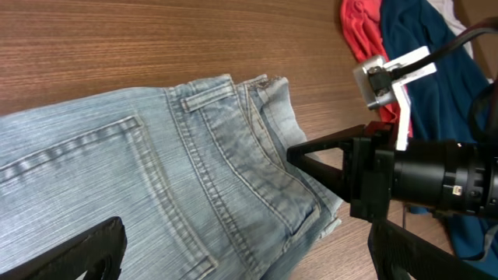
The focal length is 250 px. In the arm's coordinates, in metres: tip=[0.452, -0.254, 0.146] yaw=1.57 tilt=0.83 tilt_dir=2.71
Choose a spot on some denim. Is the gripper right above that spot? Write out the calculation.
Denim: at (161, 156)
Spot straight below the gripper: (177, 219)
Error right in the picture ≈ -0.020 m
Error up in the picture ≈ 0.056 m
Picture right, in the arm's axes = (cos(yaw), sin(yaw)) = (cos(1.57), sin(1.57)) = (0.001, 1.000)
Picture up, in the arm's axes = (-sin(yaw), cos(yaw)) = (-1.000, 0.001)
Move = error right × picture right + error up × picture up = -0.020 × (0.001, 1.000) + 0.056 × (-1.000, 0.001) = (-0.056, -0.020) m
New position = tip + move = (0.452, -0.254) + (-0.056, -0.020) = (0.396, -0.274) m
Length of the move = √((-0.056)² + (-0.020)²) = 0.059 m
Lined up (within 0.02 m)? 0.059 ≥ 0.02, so no
